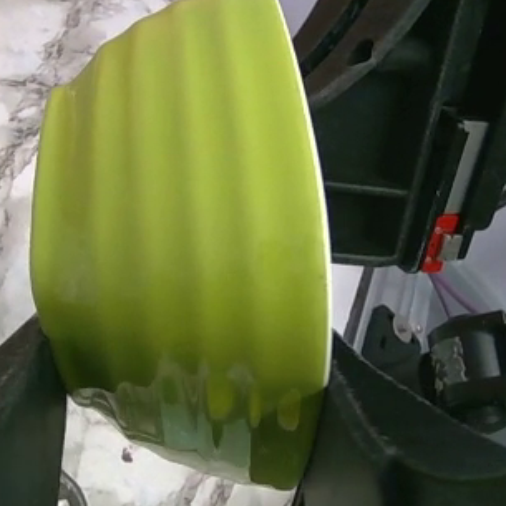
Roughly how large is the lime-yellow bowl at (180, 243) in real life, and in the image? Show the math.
Actual size ≈ 8.9 cm
Edge pixels: (174, 4), (185, 462)
Size in the image = √((185 − 174)² + (462 − 4)²) = 458 px
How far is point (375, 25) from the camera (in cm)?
17.8
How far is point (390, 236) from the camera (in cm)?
20.1
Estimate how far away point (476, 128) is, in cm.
18.3
